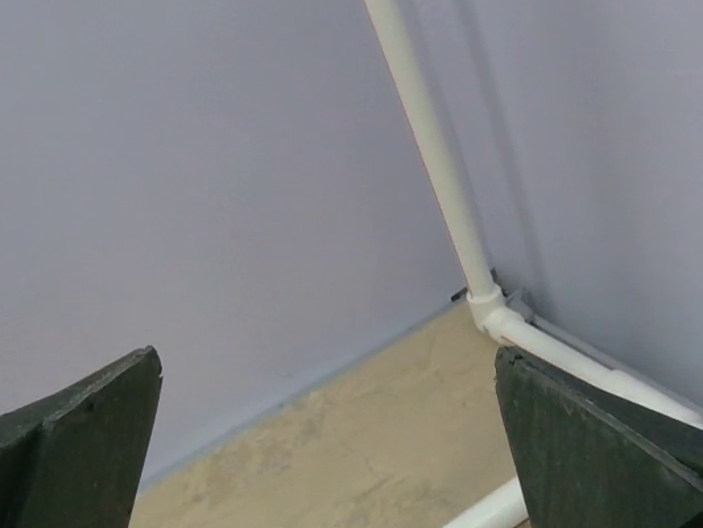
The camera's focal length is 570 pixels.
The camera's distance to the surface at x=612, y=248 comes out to 18.1 in.
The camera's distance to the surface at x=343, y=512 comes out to 17.7 in.
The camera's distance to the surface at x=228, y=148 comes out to 21.4 in.
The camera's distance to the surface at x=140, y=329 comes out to 22.1 in.
